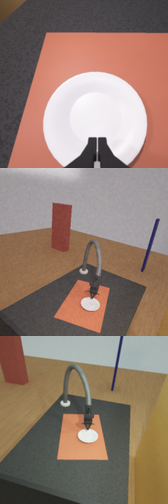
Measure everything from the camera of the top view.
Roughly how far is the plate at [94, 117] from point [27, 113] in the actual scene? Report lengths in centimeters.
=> 10.4 cm
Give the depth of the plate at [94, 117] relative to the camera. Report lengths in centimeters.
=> 13.4 cm
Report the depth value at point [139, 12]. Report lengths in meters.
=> 0.269 m
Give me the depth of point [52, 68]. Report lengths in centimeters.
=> 19.7 cm
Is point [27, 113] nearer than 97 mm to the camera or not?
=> no
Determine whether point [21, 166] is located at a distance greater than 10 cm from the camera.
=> yes
